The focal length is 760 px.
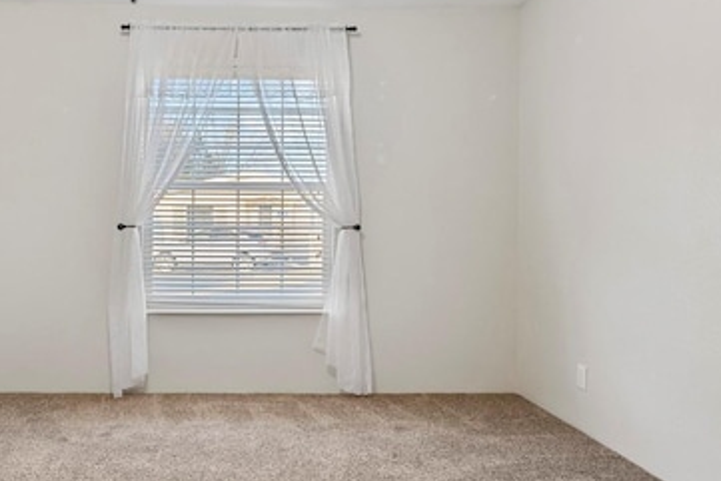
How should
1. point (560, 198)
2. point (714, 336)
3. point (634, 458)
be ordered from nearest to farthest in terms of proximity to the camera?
point (714, 336) → point (634, 458) → point (560, 198)

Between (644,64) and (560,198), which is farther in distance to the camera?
(560,198)

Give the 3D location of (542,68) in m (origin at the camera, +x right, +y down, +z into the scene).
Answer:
(0.98, -0.94, 4.27)

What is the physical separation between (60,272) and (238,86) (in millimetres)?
1510

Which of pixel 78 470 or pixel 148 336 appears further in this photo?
pixel 148 336

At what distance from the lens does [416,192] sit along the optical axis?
456 centimetres

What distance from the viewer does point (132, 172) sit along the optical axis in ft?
13.7

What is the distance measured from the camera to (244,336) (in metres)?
4.43

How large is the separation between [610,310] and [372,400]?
4.78 feet

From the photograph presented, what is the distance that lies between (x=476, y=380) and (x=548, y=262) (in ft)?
2.91

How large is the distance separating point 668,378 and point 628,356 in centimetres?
30

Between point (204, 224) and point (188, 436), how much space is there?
137 cm

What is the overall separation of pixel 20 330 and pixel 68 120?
126 centimetres

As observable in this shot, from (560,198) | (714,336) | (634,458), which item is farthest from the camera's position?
(560,198)

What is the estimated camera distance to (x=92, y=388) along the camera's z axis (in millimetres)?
4286

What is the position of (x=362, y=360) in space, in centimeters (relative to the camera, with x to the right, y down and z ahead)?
(0, 69, 444)

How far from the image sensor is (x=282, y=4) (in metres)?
4.36

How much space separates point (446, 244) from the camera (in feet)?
15.1

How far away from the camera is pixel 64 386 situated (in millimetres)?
4255

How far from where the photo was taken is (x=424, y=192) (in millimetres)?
4568

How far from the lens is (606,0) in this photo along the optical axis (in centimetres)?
350

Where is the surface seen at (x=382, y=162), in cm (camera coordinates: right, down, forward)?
(12, -47, 453)

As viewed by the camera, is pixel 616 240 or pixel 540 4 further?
pixel 540 4
